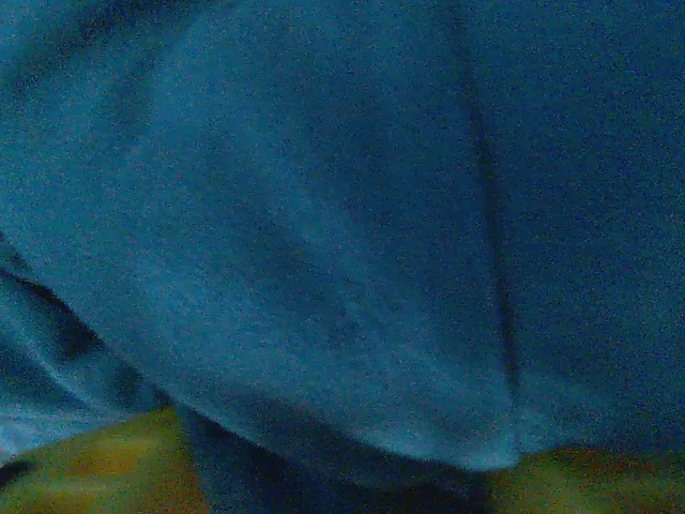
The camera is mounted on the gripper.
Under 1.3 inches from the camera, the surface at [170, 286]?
no

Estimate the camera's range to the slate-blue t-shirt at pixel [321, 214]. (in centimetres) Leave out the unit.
5.9

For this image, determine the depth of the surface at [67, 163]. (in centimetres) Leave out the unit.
6.8

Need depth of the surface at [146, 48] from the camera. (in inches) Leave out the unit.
2.7

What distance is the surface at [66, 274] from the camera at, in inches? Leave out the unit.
2.7

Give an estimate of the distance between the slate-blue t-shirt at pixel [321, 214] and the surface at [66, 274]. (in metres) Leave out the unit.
0.044

